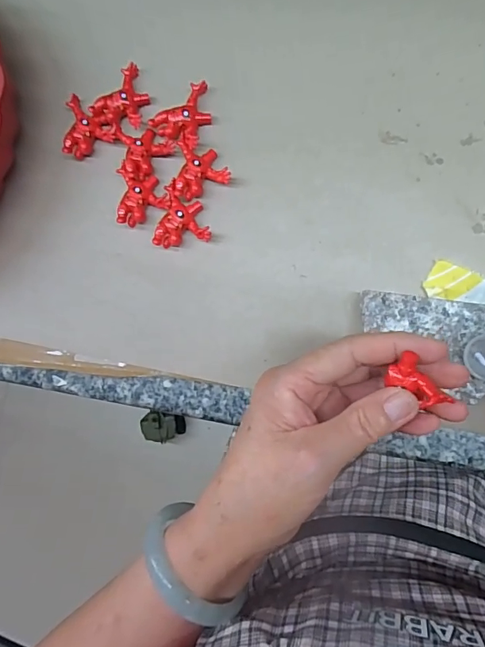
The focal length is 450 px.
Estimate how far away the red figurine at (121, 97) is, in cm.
32.5
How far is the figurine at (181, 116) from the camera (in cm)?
31.8
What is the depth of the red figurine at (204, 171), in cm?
31.2
